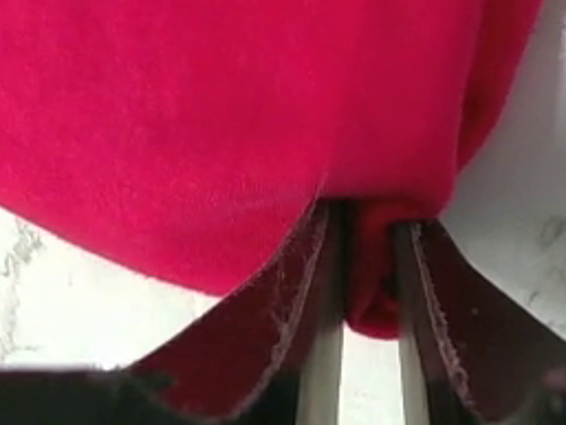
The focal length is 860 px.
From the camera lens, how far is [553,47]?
0.124 metres

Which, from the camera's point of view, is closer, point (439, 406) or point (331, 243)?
point (439, 406)

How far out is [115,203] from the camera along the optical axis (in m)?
0.173

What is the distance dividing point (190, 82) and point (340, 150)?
0.032m

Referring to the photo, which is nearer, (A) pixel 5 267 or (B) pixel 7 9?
(B) pixel 7 9

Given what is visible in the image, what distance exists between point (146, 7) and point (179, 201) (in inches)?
1.41

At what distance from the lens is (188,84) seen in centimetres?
15.3

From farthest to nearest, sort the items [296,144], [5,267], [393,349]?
[5,267], [393,349], [296,144]

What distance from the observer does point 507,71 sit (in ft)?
0.415

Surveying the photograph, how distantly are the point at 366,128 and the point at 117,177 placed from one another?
0.188 ft

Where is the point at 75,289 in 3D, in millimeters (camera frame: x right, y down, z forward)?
(-51, 19, 228)

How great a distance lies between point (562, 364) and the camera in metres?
0.079

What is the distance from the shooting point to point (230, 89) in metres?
0.149

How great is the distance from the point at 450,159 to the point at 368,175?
0.013 metres

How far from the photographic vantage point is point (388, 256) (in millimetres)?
141

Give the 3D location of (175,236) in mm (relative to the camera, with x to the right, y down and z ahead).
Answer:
(-20, 4, 169)

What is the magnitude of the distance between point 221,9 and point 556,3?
56mm

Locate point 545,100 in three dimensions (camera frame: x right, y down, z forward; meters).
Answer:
(0.040, -0.017, 0.128)

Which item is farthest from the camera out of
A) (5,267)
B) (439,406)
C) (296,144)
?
(5,267)

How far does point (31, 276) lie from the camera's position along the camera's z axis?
9.39 inches

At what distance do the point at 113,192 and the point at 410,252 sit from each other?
7.5 cm

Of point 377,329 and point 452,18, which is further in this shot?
point 377,329

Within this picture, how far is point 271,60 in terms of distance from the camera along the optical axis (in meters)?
0.142
